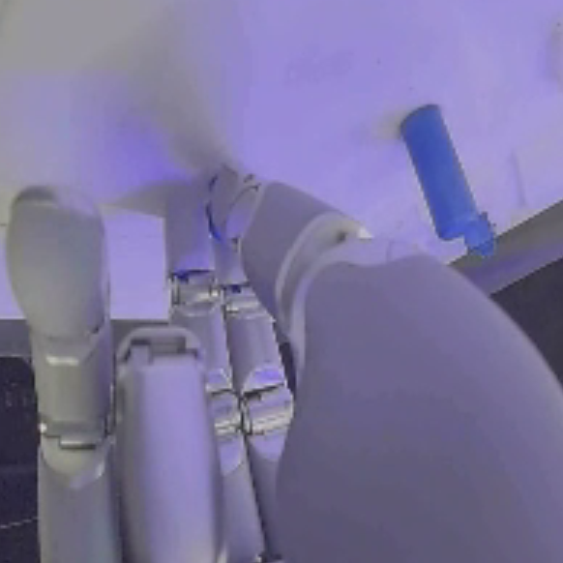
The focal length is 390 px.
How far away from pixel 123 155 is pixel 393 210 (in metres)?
0.150

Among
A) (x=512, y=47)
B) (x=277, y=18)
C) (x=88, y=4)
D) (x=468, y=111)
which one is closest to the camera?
(x=88, y=4)

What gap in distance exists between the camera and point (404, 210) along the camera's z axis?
0.728ft

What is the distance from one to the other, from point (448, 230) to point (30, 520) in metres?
0.756

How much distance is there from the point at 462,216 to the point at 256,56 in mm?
75

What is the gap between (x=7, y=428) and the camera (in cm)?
58.5

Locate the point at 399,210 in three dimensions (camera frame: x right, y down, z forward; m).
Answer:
(0.068, -0.034, 0.220)

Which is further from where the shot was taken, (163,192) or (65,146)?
(163,192)

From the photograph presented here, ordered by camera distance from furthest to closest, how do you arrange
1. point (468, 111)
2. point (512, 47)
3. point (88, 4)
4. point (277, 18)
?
point (468, 111)
point (512, 47)
point (277, 18)
point (88, 4)

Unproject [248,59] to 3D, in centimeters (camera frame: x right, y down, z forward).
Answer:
(-1.0, -5.1, 10.6)

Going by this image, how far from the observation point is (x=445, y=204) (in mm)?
119

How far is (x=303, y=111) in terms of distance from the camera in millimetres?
130

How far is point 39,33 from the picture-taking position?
0.078 meters

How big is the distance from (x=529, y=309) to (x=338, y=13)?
710 mm

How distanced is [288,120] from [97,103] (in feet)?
0.205

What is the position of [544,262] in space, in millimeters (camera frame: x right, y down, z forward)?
(460, -34, 591)

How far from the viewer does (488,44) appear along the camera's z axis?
11.9 centimetres

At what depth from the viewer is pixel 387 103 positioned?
0.450ft

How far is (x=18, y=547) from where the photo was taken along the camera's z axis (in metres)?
0.539

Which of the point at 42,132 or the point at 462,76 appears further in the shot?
the point at 462,76

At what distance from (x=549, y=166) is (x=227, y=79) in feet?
0.736

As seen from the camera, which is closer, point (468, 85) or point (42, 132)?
point (42, 132)

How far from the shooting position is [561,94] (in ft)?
0.495
